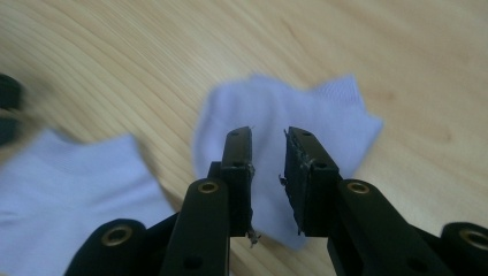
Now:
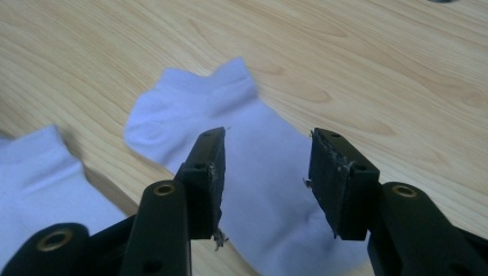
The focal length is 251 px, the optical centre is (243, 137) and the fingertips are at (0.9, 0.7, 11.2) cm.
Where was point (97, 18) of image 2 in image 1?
[173, 5]
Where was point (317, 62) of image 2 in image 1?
[433, 91]
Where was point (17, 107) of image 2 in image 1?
[84, 104]
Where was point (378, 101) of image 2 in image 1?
out of view
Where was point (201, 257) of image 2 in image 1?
out of view
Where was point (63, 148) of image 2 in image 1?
[140, 162]
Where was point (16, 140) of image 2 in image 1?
[86, 146]
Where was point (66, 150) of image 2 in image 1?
[142, 164]
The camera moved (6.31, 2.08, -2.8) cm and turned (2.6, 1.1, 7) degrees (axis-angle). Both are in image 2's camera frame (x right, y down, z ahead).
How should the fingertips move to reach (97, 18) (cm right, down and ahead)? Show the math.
In image 1: (173, 5)
Lens distortion: small
Without the rotation = (173, 5) rotated by (-2.6, -1.1, -7) degrees = (155, 28)
Shift in x = 155 - 97 = 58 px
Pixels from centre = 155 - 243 = -88 px
Depth = (focal length * move right - pixels from centre * move ahead) / shift = (251 * 6.31 - (-88) * (-2.8)) / 58 = (1583.81 - 246.4) / 58 = 1337.41 / 58 = 23.1 cm
Right of the camera ~ -13.6 cm
Down from the camera ~ -11.1 cm
Offset = (right, down, depth) - fingertips = (-13.6, -11.1, 23.1) - (0.9, 0.7, 11.2) = (-14.5, -11.8, 11.9) cm
Is that point where the fingertips would close? no
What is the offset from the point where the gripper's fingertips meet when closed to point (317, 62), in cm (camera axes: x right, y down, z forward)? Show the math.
In image 1: (433, 91)
Lens distortion: small
Without the rotation = (433, 91) rotated by (-2.6, -1.1, -7) degrees = (418, 81)
Shift in x = 418 - 317 = 101 px
Pixels from centre = 418 - 243 = 175 px
Depth = (focal length * move right - pixels from centre * move ahead) / shift = (251 * 6.31 - 175 * (-2.8)) / 101 = (1583.81 - (-490)) / 101 = 2073.81 / 101 = 20.5 cm
Right of the camera = (x - centre x) * depth / focal length = (317 - 243) * 20.5 / 251 = 6.0 cm
Down from the camera = (y - centre y) * depth / focal length = (62 - 137) * 20.5 / 251 = -6.1 cm
Offset = (right, down, depth) - fingertips = (6.0, -6.1, 20.5) - (0.9, 0.7, 11.2) = (5.1, -6.8, 9.3) cm
Is that point where the fingertips would close? no
